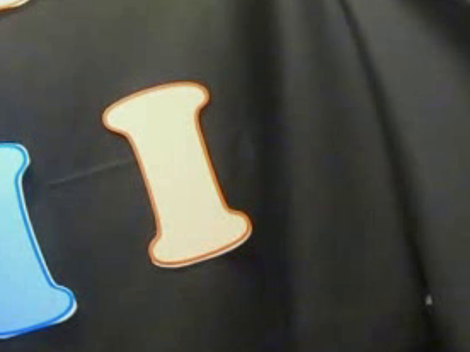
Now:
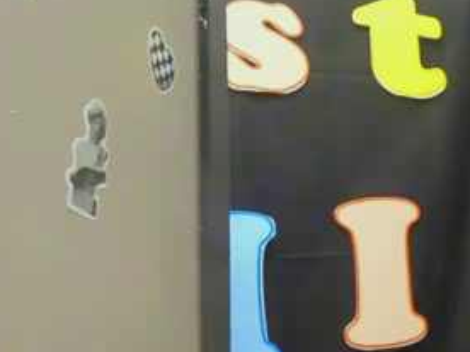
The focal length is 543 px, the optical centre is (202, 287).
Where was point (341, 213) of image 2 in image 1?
[110, 117]
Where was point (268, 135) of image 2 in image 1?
[6, 55]
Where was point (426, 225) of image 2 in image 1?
[220, 106]
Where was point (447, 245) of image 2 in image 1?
[254, 123]
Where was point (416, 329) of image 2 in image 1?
[237, 228]
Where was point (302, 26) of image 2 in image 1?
out of view
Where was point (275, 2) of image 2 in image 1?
out of view
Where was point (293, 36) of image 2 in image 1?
out of view
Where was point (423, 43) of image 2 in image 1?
out of view
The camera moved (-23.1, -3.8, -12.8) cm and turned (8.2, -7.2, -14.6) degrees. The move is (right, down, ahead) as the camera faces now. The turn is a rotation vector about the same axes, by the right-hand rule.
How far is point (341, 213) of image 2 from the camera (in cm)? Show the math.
Same point in image 1: (110, 117)
Lens distortion: too large to triangulate
Depth ≈ 96.5 cm
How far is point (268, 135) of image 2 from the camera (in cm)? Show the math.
Same point in image 1: (6, 55)
Lens distortion: too large to triangulate
Depth ≈ 95.1 cm
